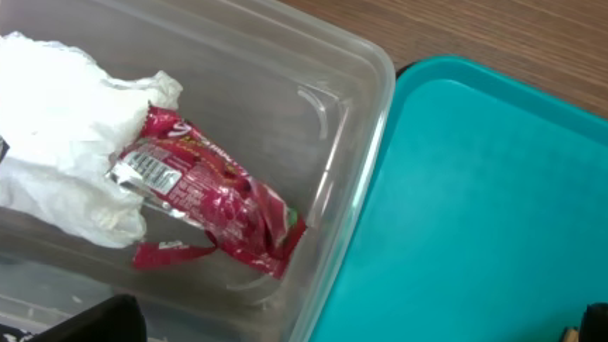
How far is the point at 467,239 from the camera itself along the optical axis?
0.34m

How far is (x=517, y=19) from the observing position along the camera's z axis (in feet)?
1.12

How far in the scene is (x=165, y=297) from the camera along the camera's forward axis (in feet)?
1.06

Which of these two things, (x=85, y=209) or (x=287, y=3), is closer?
(x=85, y=209)

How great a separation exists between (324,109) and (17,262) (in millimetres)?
219

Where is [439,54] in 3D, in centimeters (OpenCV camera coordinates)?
(10.4, -8.9, 33.8)

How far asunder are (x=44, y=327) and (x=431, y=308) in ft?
0.79

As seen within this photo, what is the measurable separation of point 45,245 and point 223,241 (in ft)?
0.40

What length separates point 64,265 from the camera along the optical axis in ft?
1.05

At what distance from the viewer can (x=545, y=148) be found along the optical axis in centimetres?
33.7

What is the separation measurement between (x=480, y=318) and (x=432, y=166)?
121 mm

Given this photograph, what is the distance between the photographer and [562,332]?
336 millimetres

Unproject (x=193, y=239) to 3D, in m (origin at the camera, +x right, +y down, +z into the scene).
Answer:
(-0.072, 0.046, 0.317)

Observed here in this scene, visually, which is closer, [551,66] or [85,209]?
[85,209]

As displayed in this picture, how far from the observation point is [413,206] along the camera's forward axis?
0.33 meters

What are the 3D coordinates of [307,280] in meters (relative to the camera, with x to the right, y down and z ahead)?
(0.003, 0.076, 0.322)

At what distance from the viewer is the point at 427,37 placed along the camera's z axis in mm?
338

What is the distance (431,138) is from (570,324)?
0.604ft

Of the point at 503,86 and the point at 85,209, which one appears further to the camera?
the point at 503,86

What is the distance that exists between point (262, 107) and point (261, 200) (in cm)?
7.5

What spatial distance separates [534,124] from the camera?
13.24 inches
